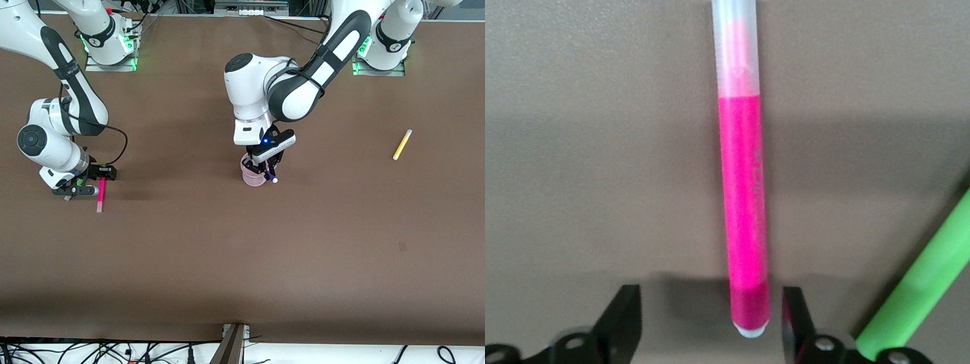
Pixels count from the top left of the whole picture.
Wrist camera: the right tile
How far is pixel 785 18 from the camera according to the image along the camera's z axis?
0.143 m

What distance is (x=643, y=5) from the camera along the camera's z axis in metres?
0.144

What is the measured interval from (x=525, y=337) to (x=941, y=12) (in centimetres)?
21.7

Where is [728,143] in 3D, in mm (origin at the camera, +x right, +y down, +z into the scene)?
(0, -14, 146)

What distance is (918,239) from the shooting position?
0.162 m

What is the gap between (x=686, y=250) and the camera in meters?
0.169

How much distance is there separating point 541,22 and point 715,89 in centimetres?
6.9

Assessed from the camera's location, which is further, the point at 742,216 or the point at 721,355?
the point at 721,355

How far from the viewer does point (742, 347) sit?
0.587 ft

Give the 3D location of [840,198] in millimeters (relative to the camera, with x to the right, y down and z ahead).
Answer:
(45, 6, 159)

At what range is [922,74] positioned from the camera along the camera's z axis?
0.145m

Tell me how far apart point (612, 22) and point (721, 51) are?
43mm

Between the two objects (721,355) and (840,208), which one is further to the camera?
(721,355)

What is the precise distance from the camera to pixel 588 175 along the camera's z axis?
0.163 metres

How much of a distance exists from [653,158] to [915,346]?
13.8 centimetres

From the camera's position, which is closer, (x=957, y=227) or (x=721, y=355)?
(x=957, y=227)

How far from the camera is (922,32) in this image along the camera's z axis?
0.462 ft

